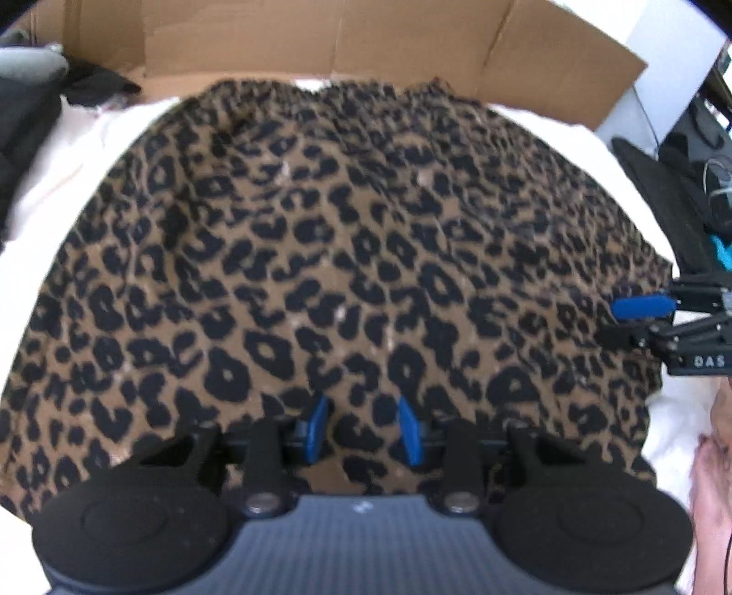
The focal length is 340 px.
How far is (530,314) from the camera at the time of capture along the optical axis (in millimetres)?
208

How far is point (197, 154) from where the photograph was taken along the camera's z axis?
0.217 m

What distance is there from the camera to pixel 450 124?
0.288 metres

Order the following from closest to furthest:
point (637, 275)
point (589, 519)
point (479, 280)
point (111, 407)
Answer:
point (589, 519)
point (111, 407)
point (479, 280)
point (637, 275)

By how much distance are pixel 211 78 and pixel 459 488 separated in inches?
23.51

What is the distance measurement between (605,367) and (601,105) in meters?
0.499

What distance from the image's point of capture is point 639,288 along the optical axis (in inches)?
10.02

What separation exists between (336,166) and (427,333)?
5.26 inches

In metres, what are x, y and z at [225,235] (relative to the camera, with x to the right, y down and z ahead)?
(-0.093, -0.054, 0.204)

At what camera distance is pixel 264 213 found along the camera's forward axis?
0.707 feet

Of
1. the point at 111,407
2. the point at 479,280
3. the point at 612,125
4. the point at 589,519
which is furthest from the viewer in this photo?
the point at 612,125

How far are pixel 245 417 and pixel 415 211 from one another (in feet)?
0.585

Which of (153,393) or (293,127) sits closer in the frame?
(153,393)

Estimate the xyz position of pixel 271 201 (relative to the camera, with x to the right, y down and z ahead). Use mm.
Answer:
(-66, -81, 220)

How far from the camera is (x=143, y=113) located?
269mm

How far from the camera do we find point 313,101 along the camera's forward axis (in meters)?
0.270

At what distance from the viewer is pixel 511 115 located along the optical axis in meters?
0.394

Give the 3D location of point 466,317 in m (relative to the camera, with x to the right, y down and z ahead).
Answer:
(0.061, 0.001, 0.196)

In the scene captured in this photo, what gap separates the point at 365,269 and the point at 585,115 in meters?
0.542

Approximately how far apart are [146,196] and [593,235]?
397mm

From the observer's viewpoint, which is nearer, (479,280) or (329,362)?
(329,362)

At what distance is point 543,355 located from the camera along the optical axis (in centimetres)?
19.3

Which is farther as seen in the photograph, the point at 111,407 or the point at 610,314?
the point at 610,314
